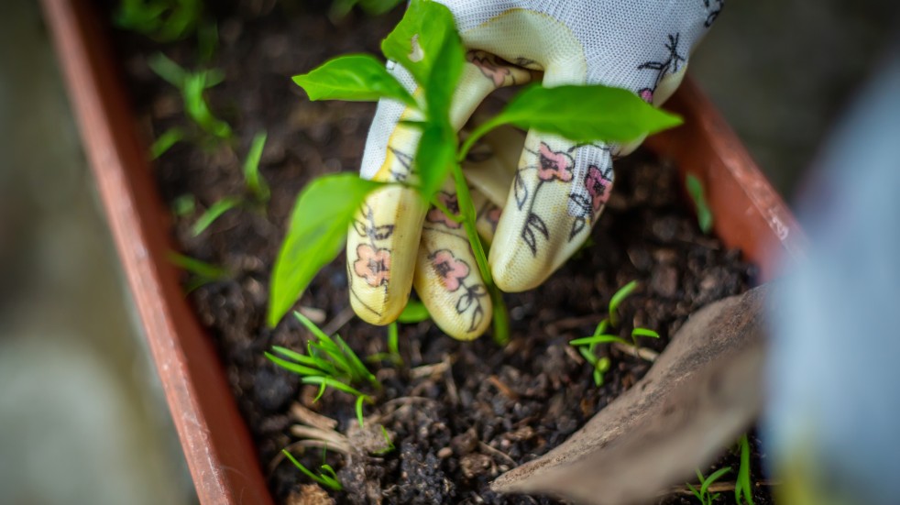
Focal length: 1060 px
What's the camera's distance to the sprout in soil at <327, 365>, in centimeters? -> 43.5 centimeters or so.
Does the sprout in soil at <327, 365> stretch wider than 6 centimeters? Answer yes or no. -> no
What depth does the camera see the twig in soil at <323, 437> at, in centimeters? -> Approximately 43.3 centimeters.
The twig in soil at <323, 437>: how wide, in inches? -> Approximately 0.2 inches.
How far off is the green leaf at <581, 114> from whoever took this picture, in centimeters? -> Its depth is about 33.1 centimeters.
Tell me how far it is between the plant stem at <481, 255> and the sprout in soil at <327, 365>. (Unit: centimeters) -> That's roughly 8.9 centimeters.
